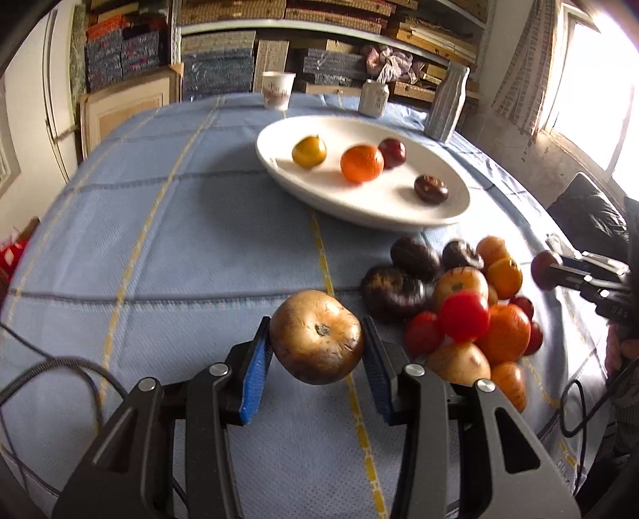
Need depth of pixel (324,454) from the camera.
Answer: 9.9 centimetres
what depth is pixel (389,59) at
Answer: 98.4 centimetres
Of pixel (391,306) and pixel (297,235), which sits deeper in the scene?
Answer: pixel (297,235)
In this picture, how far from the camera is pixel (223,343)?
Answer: 13.5 centimetres
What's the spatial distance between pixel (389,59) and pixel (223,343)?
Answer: 154.1 centimetres
